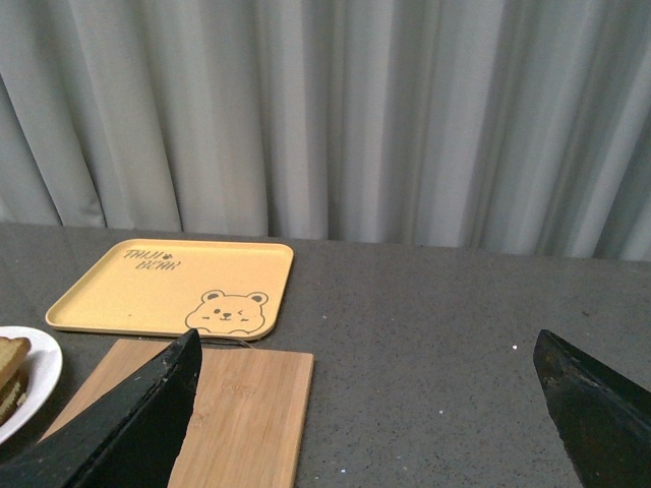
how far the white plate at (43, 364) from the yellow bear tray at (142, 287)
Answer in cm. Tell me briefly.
Looks like 18.6 centimeters.
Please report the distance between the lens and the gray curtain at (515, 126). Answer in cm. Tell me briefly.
It's roughly 64.4 centimeters from the lens.
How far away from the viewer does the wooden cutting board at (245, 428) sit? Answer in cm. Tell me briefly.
Close to 37.5 centimeters.
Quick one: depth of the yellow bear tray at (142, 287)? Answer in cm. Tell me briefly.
Somewhere near 61.0 centimeters.
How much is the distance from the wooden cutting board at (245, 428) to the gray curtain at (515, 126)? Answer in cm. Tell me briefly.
Roughly 58.8 centimeters.
